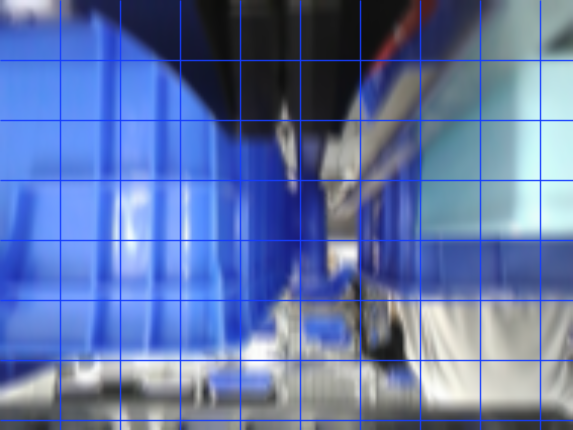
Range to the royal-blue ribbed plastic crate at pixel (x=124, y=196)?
About 23.3 centimeters

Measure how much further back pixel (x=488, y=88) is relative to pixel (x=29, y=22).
About 5.0 centimeters

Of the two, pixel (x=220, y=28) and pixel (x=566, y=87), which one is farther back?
Pixel (x=566, y=87)

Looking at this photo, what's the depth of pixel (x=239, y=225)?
About 26.5 centimeters

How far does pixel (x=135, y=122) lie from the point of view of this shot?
About 23.6 centimeters

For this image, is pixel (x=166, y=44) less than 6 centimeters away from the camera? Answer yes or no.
No

